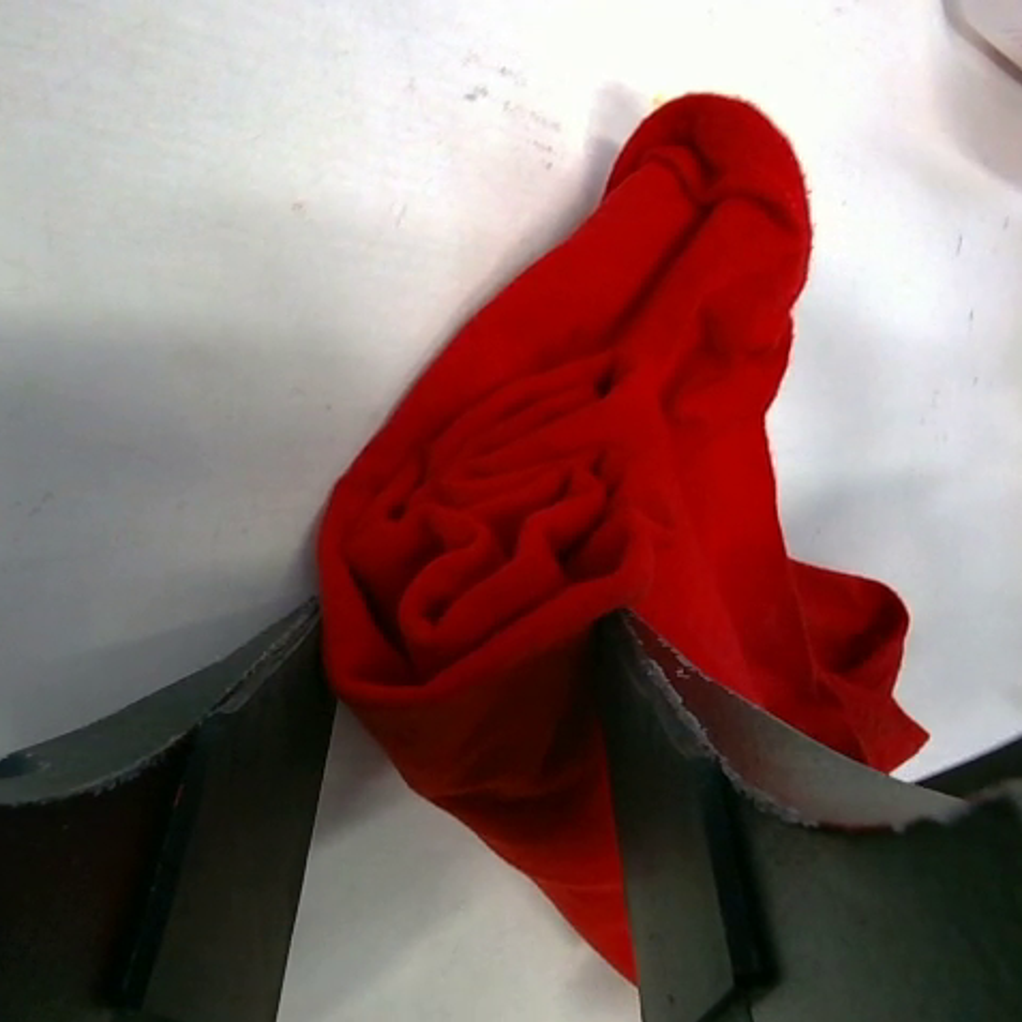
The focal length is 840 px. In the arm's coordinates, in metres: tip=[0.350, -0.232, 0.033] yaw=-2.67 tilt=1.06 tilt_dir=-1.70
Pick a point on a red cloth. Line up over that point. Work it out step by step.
Red cloth: at (568, 472)
Spot straight below the gripper: (467, 619)
Gap right in the picture ≈ 0.019 m
Gap up in the picture ≈ 0.026 m
Picture right, in the arm's axes = (cos(yaw), sin(yaw)) = (cos(-2.67), sin(-2.67)) = (-0.891, -0.454)
Picture up, in the arm's axes = (-sin(yaw), cos(yaw)) = (0.454, -0.891)
Move = gap right × picture right + gap up × picture up = 0.019 × (-0.891, -0.454) + 0.026 × (0.454, -0.891) = (-0.005, -0.032) m
Goal = tip + move = (0.350, -0.232) + (-0.005, -0.032) = (0.345, -0.264) m
Length of the move = √((-0.005)² + (-0.032)²) = 0.032 m
Lined up already (within 0.02 m)? 0.032 ≥ 0.02, so no
